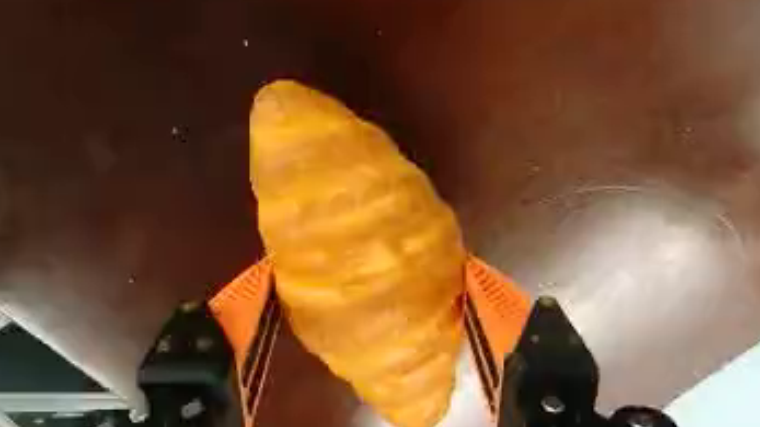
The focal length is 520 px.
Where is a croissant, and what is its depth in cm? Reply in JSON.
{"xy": [362, 241], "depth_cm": 16.1}
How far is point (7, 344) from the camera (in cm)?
64.0
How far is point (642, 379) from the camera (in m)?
0.227
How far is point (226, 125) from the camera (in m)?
0.191
